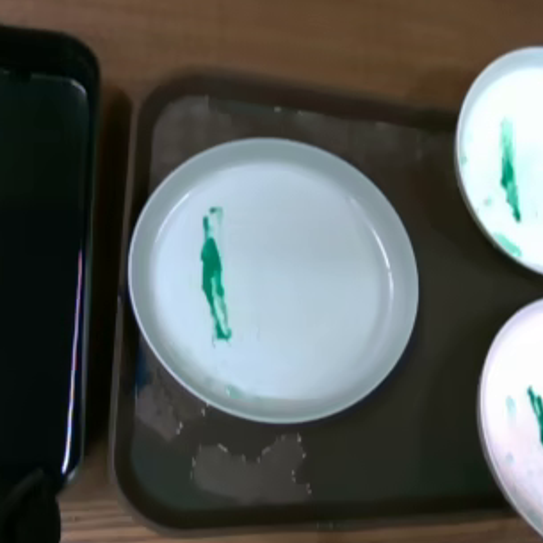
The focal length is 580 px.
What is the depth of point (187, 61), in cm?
40.6
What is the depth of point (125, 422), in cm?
32.9
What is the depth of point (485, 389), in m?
0.386
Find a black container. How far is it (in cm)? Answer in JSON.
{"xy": [387, 463], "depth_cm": 37.8}
